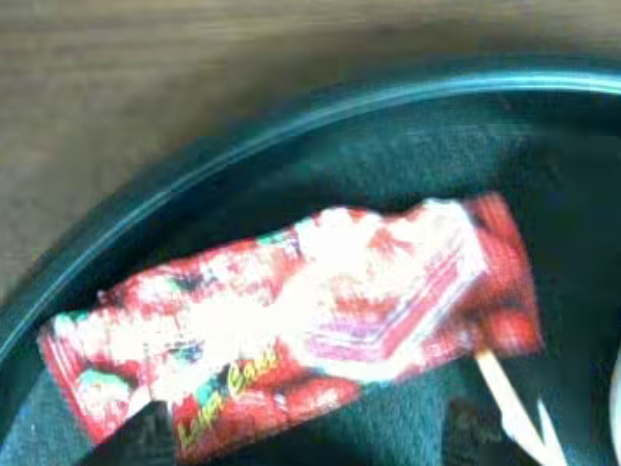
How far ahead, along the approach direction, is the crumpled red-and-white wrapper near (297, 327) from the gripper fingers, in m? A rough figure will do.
Around 0.06 m to go.
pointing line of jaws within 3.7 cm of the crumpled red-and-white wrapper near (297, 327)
yes
